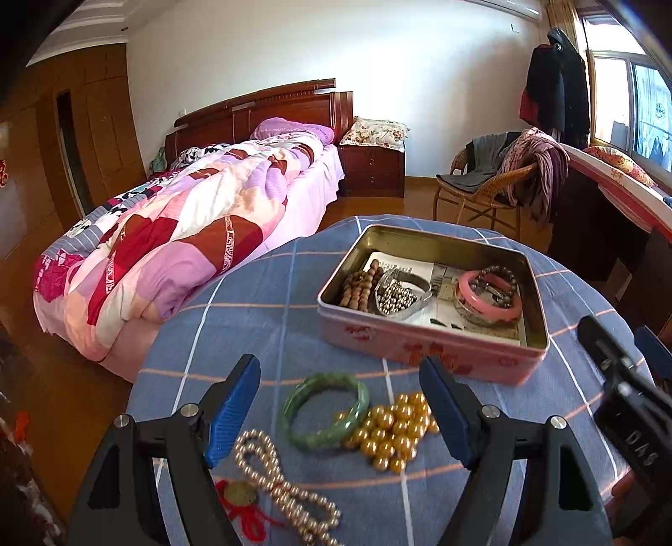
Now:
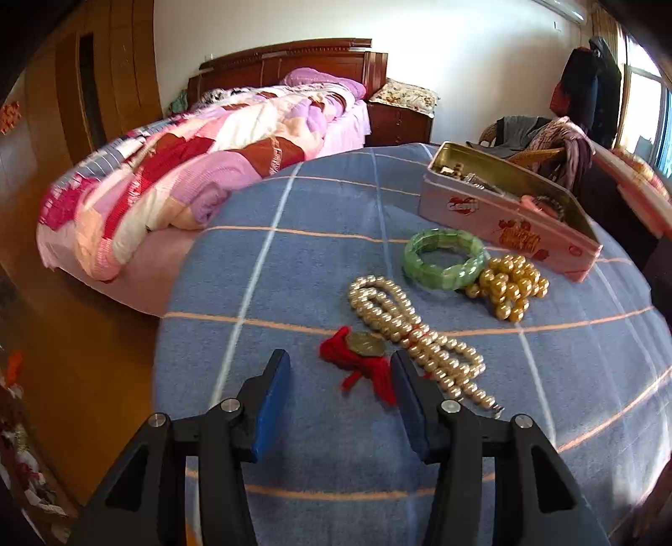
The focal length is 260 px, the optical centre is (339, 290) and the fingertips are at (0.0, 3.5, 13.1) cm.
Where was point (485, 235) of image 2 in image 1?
[392, 356]
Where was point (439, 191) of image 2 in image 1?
[333, 321]
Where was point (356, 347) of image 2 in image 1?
[231, 497]
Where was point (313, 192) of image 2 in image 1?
[222, 326]
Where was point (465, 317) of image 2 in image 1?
[338, 469]
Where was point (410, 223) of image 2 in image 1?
[308, 357]
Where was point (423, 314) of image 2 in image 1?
[295, 467]
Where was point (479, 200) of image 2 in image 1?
[376, 328]
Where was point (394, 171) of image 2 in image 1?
[312, 276]
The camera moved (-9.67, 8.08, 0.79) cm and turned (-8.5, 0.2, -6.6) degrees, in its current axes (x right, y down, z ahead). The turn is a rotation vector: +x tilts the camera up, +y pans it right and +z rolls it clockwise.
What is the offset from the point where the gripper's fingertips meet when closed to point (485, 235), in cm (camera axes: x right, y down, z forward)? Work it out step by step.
Match in image 1: (392, 356)
Lens distortion: too large to triangulate
Depth ≈ 21.0 cm
Right of the camera ≈ 13.6 cm
Down from the camera ≈ -5.1 cm
From the fingertips = (right, down, depth) − fingertips = (13.6, -5.1, 21.0) − (0.0, 3.5, 13.1) = (13.6, -8.6, 7.9) cm
Between the fingers? no
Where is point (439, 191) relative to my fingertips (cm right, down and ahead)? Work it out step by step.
Match in image 1: (333, 321)
Lens distortion: too large to triangulate
Depth ≈ 20.6 cm
Right of the camera ≈ 9.0 cm
Down from the camera ≈ -8.7 cm
From the fingertips = (right, down, depth) − fingertips = (9.0, -8.7, 20.6) − (0.0, 3.5, 13.1) = (9.0, -12.2, 7.5) cm
Between the fingers? no
